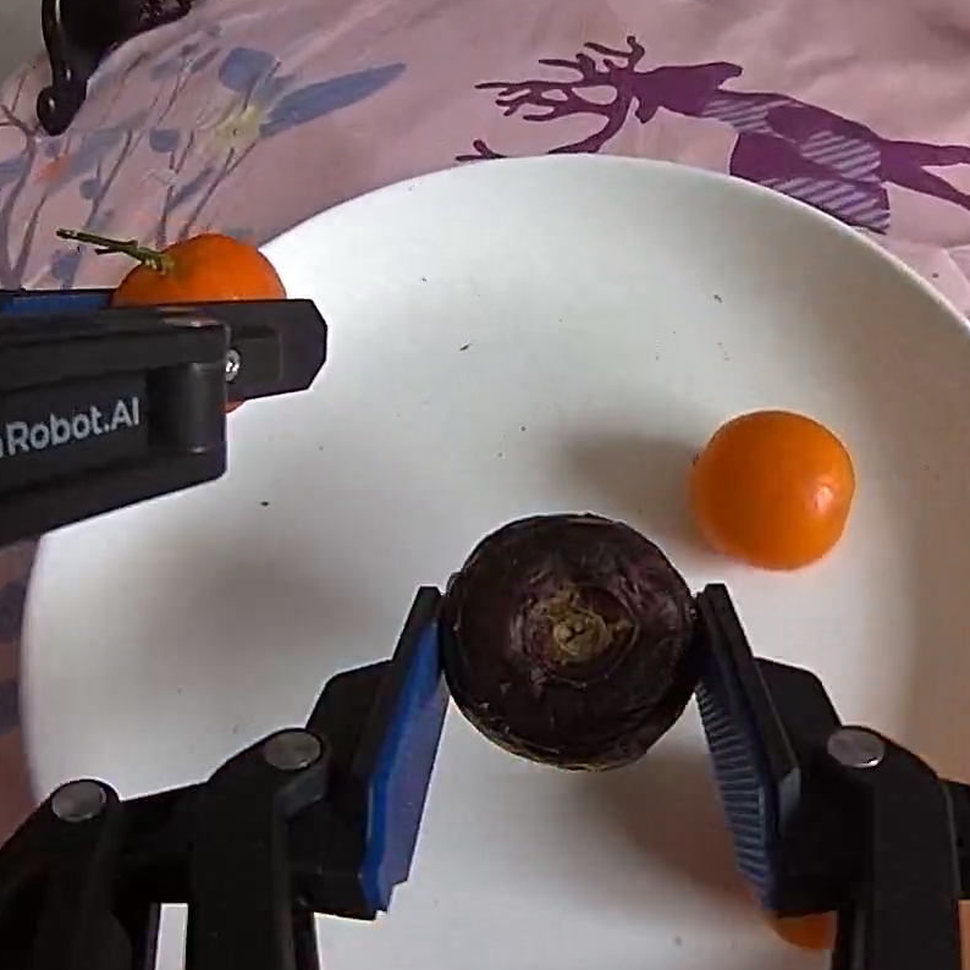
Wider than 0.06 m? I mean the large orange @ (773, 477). No.
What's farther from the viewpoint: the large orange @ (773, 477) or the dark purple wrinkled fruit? The large orange, I'd say.
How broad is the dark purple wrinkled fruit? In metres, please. 0.035 m wide.
